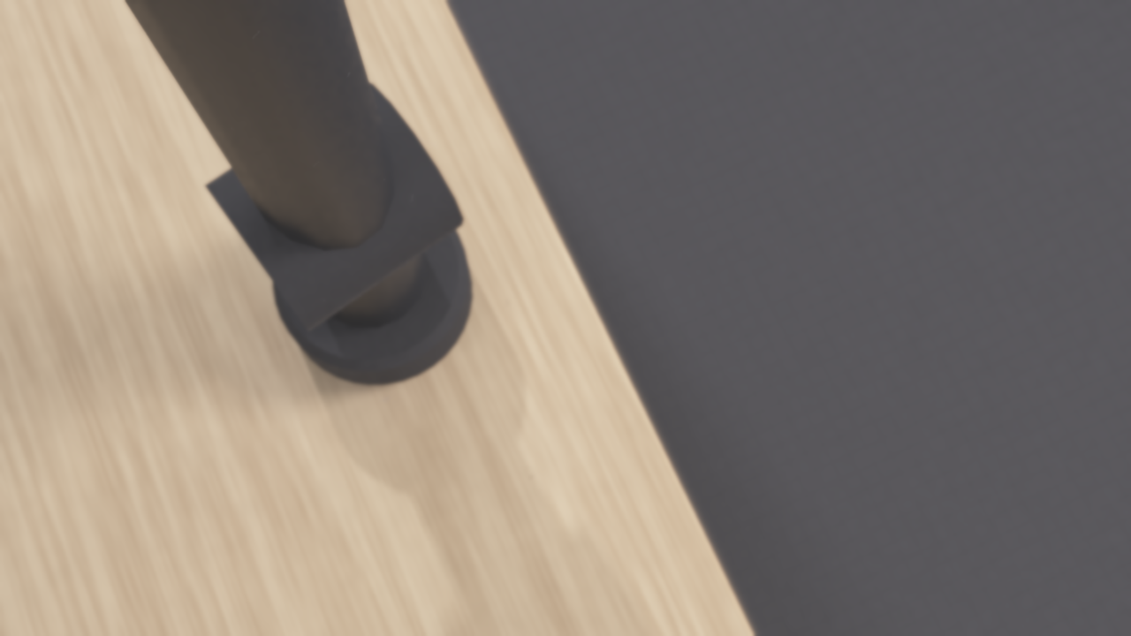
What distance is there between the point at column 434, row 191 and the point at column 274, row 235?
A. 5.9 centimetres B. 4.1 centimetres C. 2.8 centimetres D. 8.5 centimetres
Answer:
A
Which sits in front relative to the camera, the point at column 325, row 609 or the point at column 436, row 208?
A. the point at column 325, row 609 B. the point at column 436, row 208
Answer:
B
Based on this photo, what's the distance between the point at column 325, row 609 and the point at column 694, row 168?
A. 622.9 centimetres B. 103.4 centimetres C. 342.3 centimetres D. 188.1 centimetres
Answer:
B
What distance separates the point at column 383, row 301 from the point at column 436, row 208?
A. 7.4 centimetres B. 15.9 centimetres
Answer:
A
